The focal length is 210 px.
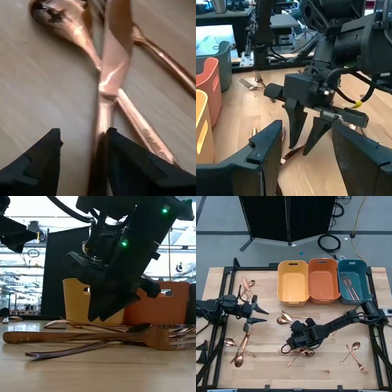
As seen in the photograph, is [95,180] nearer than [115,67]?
Yes

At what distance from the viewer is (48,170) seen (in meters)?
0.06

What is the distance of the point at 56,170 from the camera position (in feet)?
0.27

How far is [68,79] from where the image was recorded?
14.1 cm

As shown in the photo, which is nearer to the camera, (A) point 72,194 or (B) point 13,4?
(A) point 72,194

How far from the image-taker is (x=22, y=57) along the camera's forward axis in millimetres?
141

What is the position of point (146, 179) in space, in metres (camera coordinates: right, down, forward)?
(0.014, 0.024, 0.064)

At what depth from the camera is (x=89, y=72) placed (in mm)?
145

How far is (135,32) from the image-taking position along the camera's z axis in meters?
0.16

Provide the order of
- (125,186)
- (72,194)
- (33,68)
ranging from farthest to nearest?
(33,68)
(72,194)
(125,186)

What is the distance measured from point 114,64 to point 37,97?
0.06 meters

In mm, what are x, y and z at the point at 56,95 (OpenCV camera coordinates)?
(-28, -2, 135)

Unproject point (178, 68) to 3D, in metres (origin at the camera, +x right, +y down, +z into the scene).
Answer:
(0.054, -0.020, 0.153)

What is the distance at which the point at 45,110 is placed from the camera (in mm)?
131

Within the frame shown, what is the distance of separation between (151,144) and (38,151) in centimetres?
8.0

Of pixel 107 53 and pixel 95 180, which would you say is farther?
pixel 107 53

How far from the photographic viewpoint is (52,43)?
0.484 ft

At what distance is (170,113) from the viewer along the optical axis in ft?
0.47

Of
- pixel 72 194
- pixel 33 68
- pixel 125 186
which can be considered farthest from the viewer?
pixel 33 68

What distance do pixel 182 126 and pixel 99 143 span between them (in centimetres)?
5.6

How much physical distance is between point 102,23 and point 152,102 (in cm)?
6.9

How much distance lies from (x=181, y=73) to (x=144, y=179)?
105 mm

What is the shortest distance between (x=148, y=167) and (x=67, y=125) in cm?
7.2
